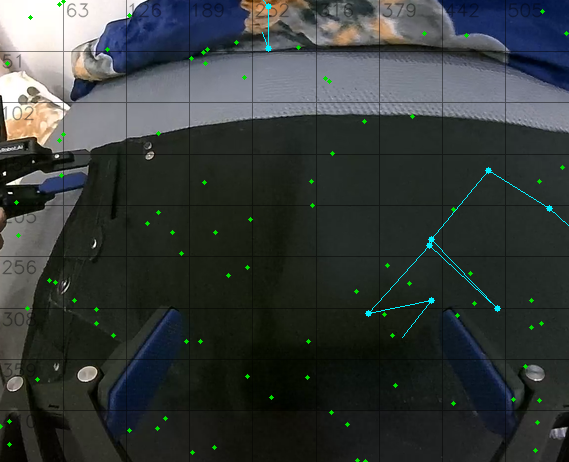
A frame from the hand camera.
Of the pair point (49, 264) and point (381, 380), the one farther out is point (49, 264).
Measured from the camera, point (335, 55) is 29 centimetres away.
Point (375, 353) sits 14 centimetres from the camera.
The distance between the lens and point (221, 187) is 22 centimetres.
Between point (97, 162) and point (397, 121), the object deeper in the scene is point (97, 162).
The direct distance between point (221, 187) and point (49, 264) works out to 21 centimetres.
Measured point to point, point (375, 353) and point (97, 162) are 31 centimetres apart.
